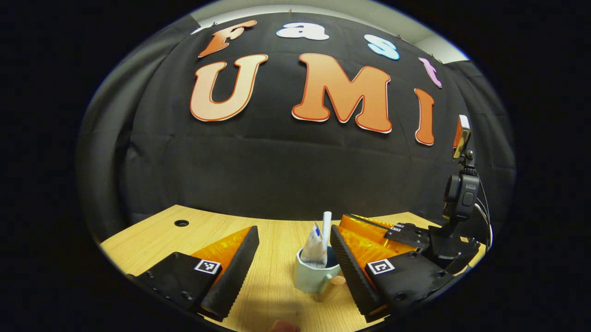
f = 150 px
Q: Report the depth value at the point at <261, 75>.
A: 42.2 cm
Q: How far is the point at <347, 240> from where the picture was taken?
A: 10.7 cm
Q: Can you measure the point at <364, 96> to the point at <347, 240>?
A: 55.0 cm
